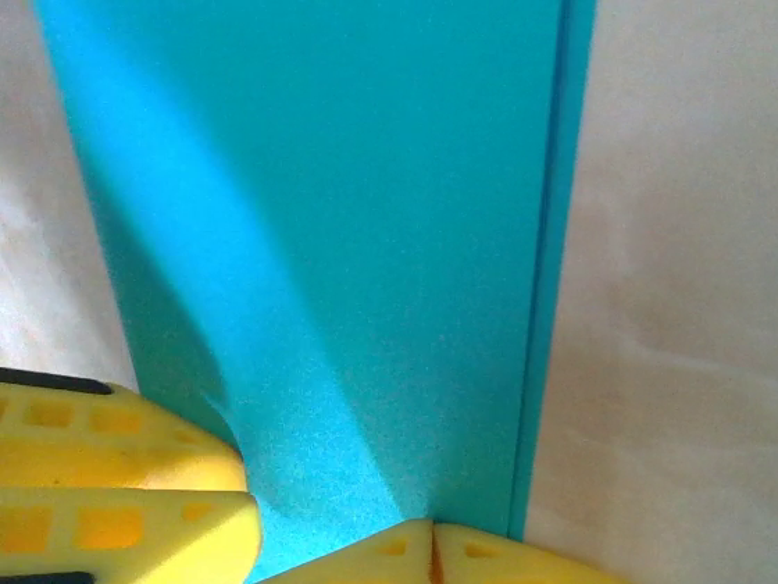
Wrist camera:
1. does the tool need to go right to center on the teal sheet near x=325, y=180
No
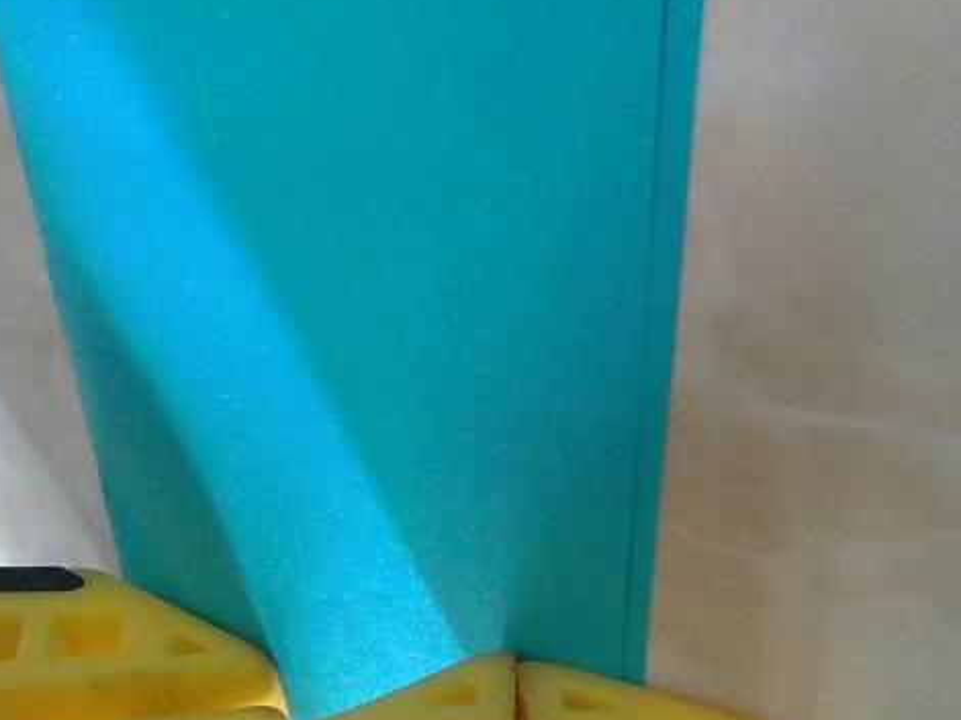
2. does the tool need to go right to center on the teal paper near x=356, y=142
No
